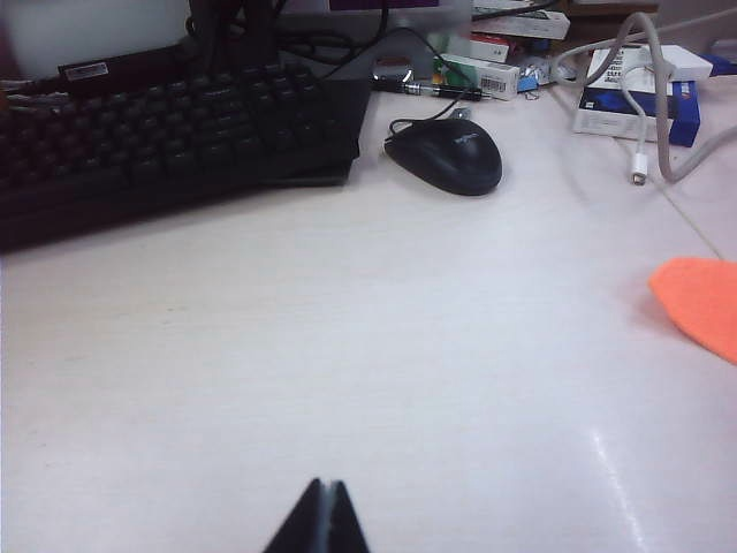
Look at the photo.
Given the black mouse, is the black keyboard at pixel x=100, y=160 left or right of it in the image?

left

Does a forward move of 40 centimeters take the gripper's fingertips past the black mouse? Write 1 for yes and 0 for no.

1

